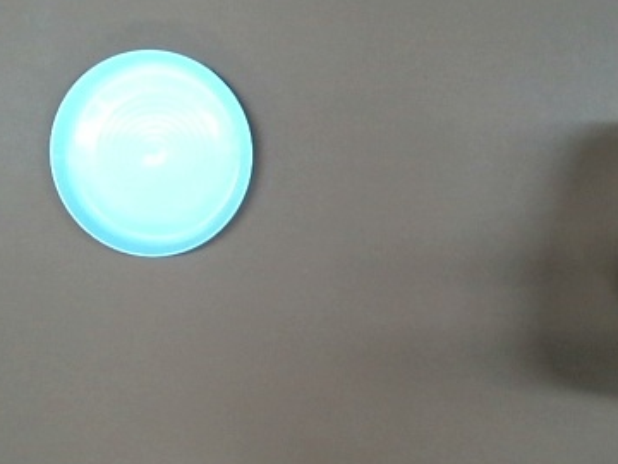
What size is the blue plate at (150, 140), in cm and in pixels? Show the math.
True span ~ 18.3 cm
Edge pixels: (151, 50), (151, 255)
Apparent span = 255 - 50 = 205 px
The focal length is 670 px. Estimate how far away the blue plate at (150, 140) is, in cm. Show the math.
Depth = focal length * true span / apparent span = 670 * 18.3 / 205 = 59.8 cm
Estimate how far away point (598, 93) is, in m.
0.599
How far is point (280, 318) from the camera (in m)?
0.636
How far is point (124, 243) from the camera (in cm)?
61.6
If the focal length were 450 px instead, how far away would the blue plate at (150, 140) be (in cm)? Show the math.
Depth = focal length * true span / apparent span = 450 * 18.3 / 205 = 40.2 cm
